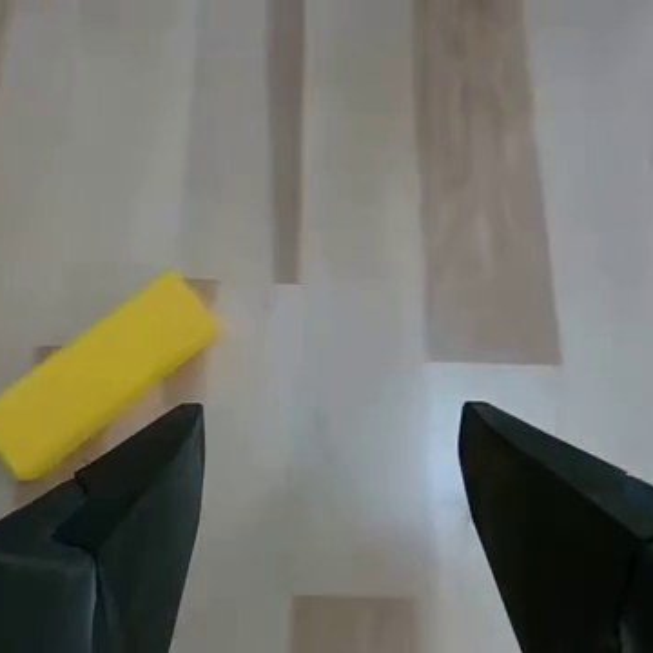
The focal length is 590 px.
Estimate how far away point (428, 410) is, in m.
0.192
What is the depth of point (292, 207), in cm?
21.3
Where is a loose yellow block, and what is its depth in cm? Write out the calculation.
Position in the image: (100, 374)
Edge pixels: (73, 341), (125, 408)
Size in pixels = √((125 − 73)² + (408 − 341)²) = 85 px
True size ≈ 2.6 cm
Distance = focal length × true size / size in pixels = 590 × 2.6 / 85 = 18.0 cm
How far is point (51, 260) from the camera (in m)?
0.205
